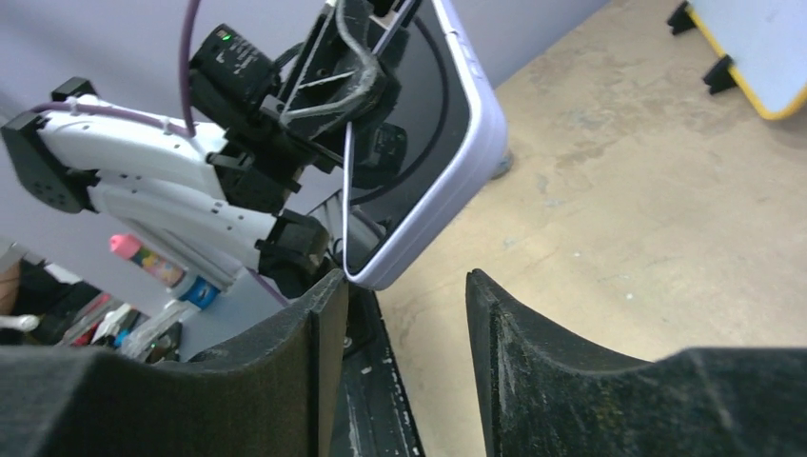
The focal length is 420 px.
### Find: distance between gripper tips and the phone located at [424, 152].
4.8 cm

